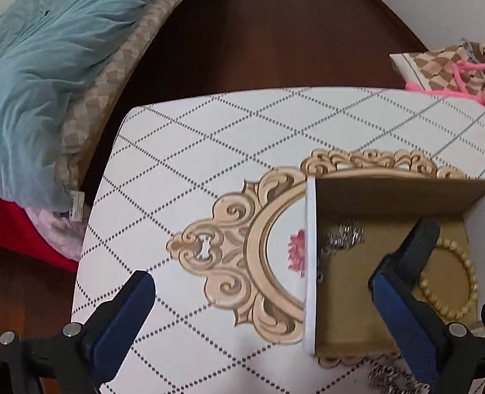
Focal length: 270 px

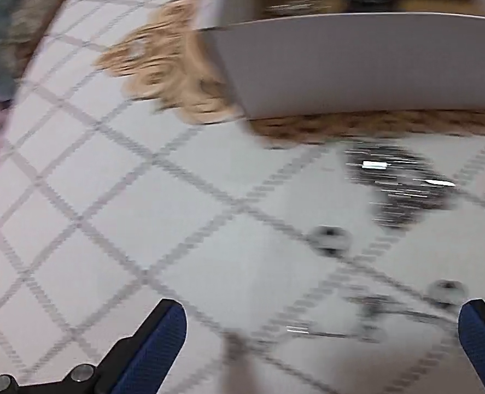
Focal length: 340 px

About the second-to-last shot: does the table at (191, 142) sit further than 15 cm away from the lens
yes

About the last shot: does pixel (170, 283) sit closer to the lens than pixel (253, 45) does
no

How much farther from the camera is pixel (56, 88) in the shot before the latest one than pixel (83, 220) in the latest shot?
13.2 cm

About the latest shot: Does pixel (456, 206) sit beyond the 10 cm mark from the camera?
yes

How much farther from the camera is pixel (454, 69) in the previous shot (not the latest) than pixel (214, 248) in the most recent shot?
40.4 cm

